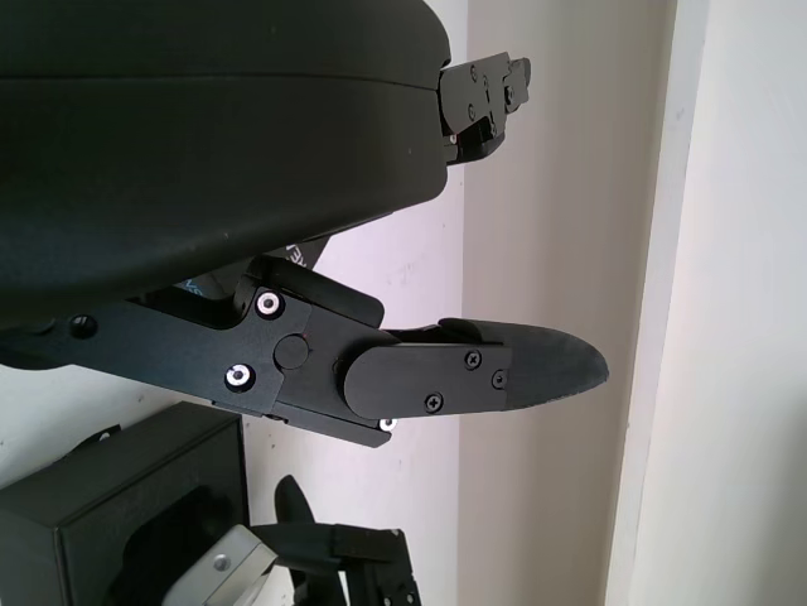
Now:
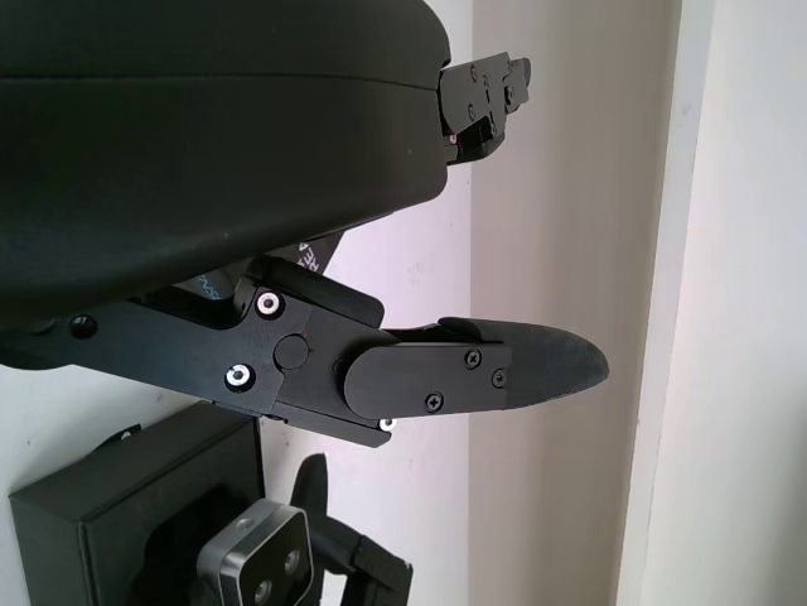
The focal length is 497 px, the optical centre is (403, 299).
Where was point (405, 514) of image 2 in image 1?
[394, 516]
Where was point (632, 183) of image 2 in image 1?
[624, 186]
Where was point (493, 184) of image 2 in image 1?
[486, 185]
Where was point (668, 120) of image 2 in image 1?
[661, 123]
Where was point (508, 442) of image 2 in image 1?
[499, 444]
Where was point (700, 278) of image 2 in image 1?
[691, 281]
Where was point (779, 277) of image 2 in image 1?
[770, 281]
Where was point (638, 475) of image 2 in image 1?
[628, 478]
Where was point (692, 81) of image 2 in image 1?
[685, 84]
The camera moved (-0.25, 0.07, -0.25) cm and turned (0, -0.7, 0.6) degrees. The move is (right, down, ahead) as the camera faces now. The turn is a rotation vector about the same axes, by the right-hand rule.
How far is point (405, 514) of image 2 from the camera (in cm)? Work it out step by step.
Same point in image 1: (394, 516)
Lens distortion: small
Corrected for the turn = (394, 516) rotated by (0, 0.7, -0.6) degrees = (402, 516)
Parallax in x = 402 - 405 = -3 px, too small to triangulate
Estimated depth: about 41.8 cm
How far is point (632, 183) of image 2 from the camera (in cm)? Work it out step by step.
Same point in image 1: (624, 186)
Lens distortion: small
Corrected for the turn = (624, 186) rotated by (0, 0.7, -0.6) degrees = (630, 183)
Parallax in x = 630 - 632 = -2 px, too small to triangulate
Estimated depth: about 44.0 cm
